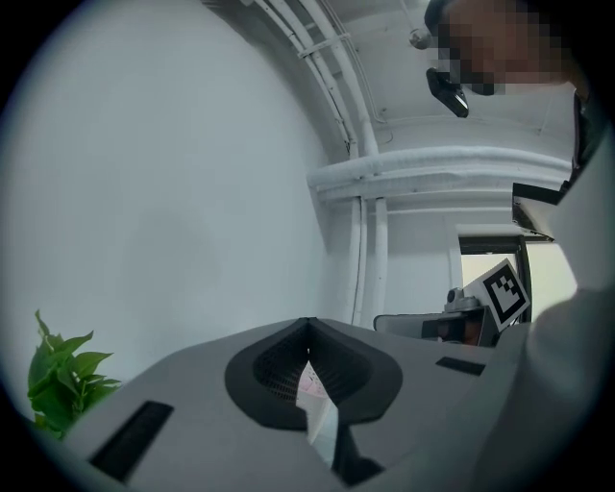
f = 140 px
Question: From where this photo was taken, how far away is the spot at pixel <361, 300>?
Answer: 92.4 cm

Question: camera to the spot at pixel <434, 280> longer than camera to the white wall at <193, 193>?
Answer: Yes

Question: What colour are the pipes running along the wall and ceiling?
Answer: White

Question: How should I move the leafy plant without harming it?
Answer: Support its base; avoid pulling the leaves

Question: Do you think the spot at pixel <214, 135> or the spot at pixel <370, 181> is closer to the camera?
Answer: The spot at pixel <214, 135>

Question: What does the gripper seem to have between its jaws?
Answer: A thin, pale, pointed piece

